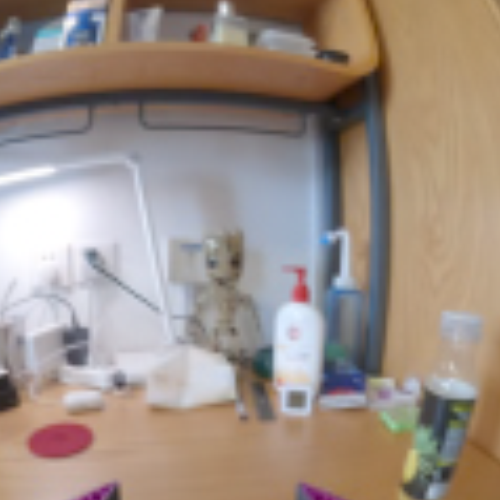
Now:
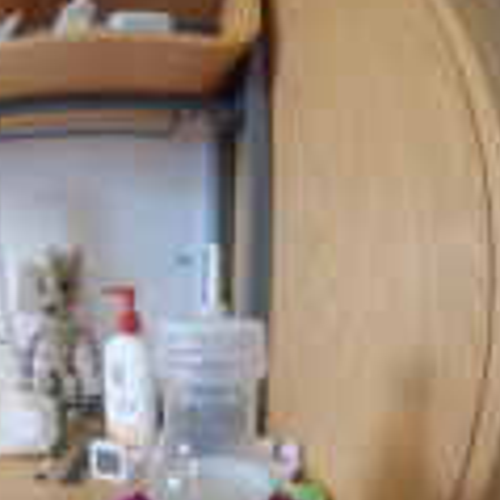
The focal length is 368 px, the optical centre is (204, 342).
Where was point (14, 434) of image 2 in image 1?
[206, 387]
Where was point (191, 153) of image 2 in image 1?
[301, 147]
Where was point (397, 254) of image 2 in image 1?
[494, 263]
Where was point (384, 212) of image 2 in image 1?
[486, 235]
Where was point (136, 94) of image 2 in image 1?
[270, 98]
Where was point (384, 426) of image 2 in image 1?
[484, 364]
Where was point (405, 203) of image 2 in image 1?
out of view
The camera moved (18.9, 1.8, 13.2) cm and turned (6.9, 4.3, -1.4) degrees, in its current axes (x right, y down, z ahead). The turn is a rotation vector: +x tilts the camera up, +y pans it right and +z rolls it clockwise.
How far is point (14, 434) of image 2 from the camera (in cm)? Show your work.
Match in image 1: (206, 387)
Lens distortion: too large to triangulate
Depth by eye ≈ 38.8 cm
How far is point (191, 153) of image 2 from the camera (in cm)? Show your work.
Match in image 1: (301, 147)
Lens distortion: too large to triangulate
Depth by eye ≈ 61.0 cm
